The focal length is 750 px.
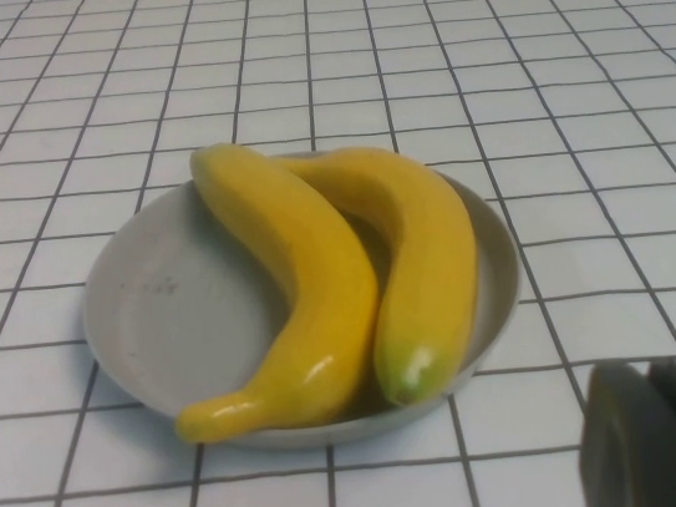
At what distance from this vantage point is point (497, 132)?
43.9 centimetres

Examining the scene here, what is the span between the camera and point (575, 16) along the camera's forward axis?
560 millimetres

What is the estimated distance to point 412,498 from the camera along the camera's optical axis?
0.833ft

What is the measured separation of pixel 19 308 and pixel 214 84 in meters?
0.225

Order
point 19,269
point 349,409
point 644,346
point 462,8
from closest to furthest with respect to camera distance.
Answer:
point 349,409 < point 644,346 < point 19,269 < point 462,8

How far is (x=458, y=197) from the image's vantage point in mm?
328

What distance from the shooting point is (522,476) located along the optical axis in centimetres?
25.8

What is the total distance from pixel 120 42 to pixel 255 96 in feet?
0.480

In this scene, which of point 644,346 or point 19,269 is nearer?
point 644,346

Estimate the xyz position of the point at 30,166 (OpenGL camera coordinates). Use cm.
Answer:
(-17.7, 5.0, -44.0)

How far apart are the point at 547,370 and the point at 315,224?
11.0 centimetres

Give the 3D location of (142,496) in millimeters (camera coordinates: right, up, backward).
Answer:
(-68, -85, -262)

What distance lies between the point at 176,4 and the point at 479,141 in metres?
0.322

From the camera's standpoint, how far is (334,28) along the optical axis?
0.570 meters

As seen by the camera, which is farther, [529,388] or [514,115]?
[514,115]

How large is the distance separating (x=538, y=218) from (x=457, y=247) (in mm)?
99

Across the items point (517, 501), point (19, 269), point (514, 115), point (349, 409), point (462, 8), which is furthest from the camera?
point (462, 8)

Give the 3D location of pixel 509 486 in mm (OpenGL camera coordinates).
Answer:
(59, -80, -255)

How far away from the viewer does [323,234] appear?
11.91 inches

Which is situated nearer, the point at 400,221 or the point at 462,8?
the point at 400,221

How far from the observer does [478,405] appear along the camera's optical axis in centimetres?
28.4

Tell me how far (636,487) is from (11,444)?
25.9cm

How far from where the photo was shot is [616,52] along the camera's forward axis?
510mm
